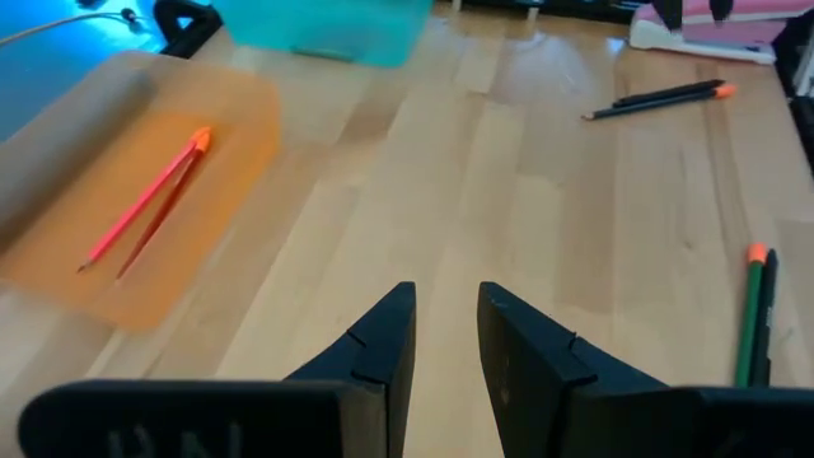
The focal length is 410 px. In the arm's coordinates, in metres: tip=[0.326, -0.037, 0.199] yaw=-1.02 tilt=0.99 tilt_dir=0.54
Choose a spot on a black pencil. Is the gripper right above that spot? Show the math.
Black pencil: at (761, 363)
Going straight down, the gripper lands at: (422, 446)
Gap right in the picture ≈ 0.247 m
Gap up in the picture ≈ 0.052 m
Picture right, in the arm's axes = (cos(yaw), sin(yaw)) = (cos(-1.02), sin(-1.02)) = (0.523, -0.852)
Picture up, in the arm's axes = (-sin(yaw), cos(yaw)) = (0.852, 0.523)
Move = gap right × picture right + gap up × picture up = 0.247 × (0.523, -0.852) + 0.052 × (0.852, 0.523) = (0.173, -0.183) m
Target = tip + move = (0.326, -0.037) + (0.173, -0.183) = (0.499, -0.220) m
Length of the move = √(0.173² + (-0.183)²) = 0.252 m
Lined up (within 0.02 m)? 0.252 ≥ 0.02, so no
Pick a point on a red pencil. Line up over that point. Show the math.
Red pencil: at (193, 146)
Going straight down, the gripper lands at: (422, 446)
Gap right in the picture ≈ -0.235 m
Gap up in the picture ≈ 0.278 m
Picture right, in the arm's axes = (cos(yaw), sin(yaw)) = (cos(-1.02), sin(-1.02)) = (0.523, -0.852)
Picture up, in the arm's axes = (-sin(yaw), cos(yaw)) = (0.852, 0.523)
Move = gap right × picture right + gap up × picture up = -0.235 × (0.523, -0.852) + 0.278 × (0.852, 0.523) = (0.114, 0.346) m
Target = tip + move = (0.326, -0.037) + (0.114, 0.346) = (0.440, 0.309) m
Length of the move = √(0.114² + 0.346²) = 0.364 m
Already lined up (within 0.02 m)? 0.364 ≥ 0.02, so no
